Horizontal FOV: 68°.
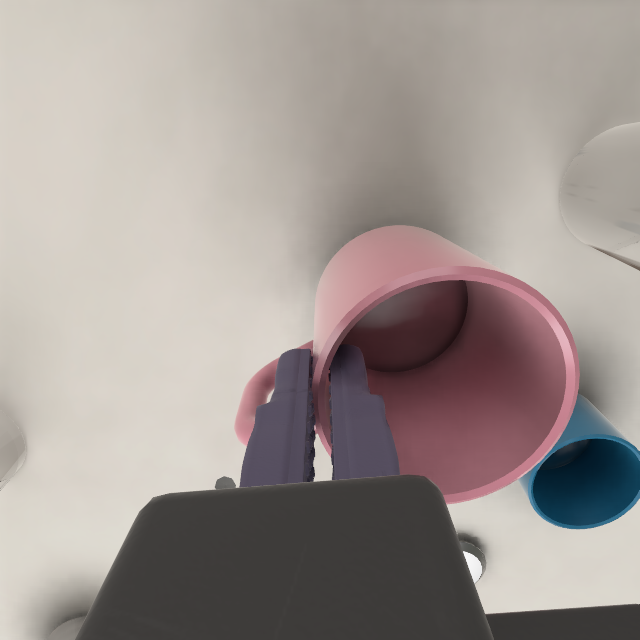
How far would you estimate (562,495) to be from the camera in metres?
0.28

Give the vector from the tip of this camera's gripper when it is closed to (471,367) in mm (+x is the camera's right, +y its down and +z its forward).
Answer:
(66, 4, 41)

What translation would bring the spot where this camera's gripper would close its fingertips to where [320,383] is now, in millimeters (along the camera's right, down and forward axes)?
(-1, 2, -27)

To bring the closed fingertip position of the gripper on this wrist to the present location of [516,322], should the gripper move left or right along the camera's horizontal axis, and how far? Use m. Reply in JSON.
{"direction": "right", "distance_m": 0.071}

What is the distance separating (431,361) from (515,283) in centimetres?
11.1

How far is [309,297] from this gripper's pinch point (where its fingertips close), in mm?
103

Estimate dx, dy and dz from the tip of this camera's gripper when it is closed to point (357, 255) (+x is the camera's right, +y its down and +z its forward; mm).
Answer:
(14, -42, 16)

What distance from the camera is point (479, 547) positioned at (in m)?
0.33

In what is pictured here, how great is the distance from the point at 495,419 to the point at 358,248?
0.279 ft

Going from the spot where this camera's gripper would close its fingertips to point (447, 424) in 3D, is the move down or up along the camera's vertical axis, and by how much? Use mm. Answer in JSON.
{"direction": "down", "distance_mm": 25}

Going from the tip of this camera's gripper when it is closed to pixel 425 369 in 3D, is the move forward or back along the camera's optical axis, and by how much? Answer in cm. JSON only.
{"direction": "forward", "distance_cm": 6.7}

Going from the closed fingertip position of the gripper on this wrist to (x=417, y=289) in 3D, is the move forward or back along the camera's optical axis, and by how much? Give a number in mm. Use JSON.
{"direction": "forward", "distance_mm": 58}

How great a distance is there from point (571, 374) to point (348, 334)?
0.361 ft

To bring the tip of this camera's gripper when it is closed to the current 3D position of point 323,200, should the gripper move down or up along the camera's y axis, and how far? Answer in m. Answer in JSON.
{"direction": "up", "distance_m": 0.080}

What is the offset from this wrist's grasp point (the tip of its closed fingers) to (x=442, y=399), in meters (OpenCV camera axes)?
(0.053, 0.018, 0.040)

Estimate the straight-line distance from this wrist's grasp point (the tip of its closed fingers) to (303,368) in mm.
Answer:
19

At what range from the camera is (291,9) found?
219 millimetres

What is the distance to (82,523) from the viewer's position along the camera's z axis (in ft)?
1.08

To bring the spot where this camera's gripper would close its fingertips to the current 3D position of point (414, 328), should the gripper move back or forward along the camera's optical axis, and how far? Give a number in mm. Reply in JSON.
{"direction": "forward", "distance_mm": 65}

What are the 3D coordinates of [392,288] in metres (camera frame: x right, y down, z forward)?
(0.020, -0.009, 0.132)
